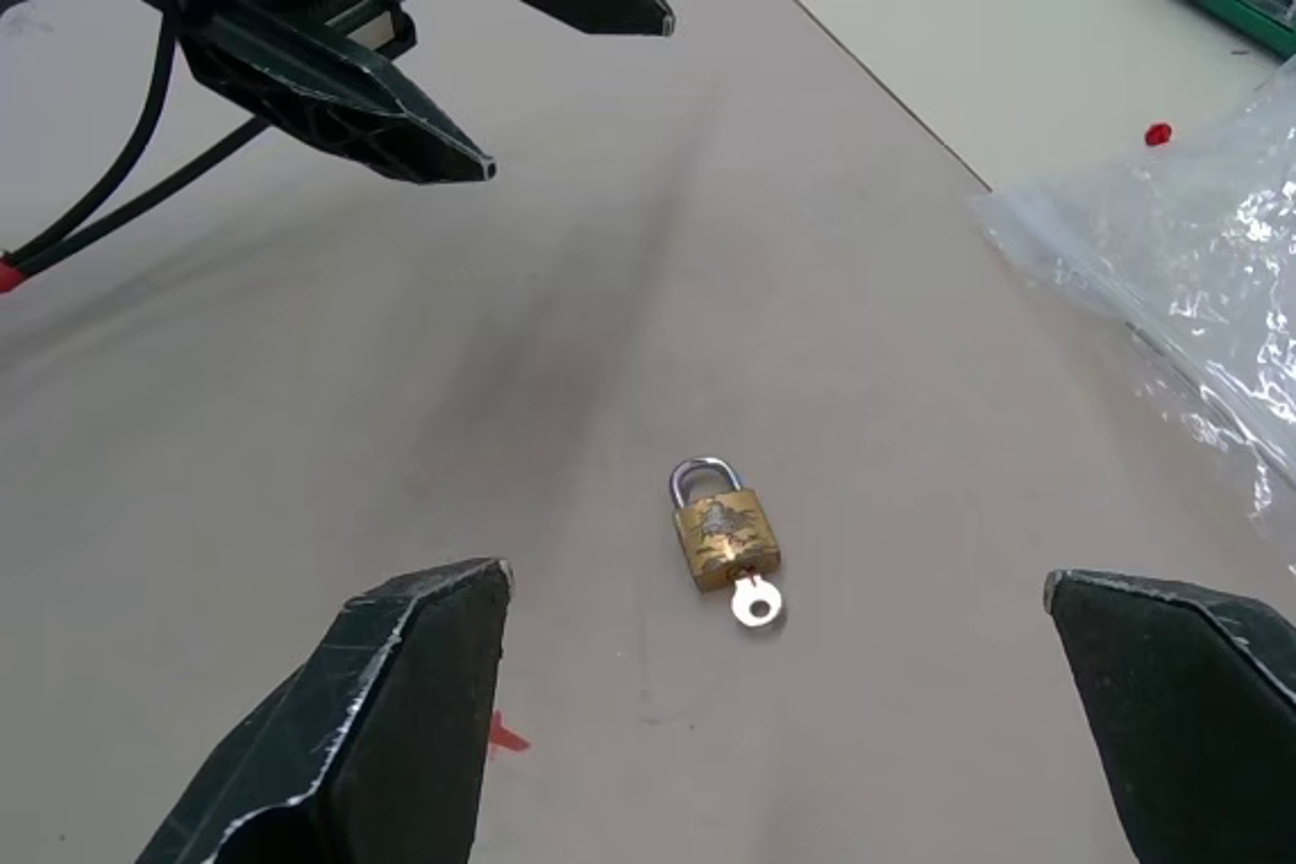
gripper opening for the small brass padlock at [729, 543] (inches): 1
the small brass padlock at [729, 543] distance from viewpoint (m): 0.23
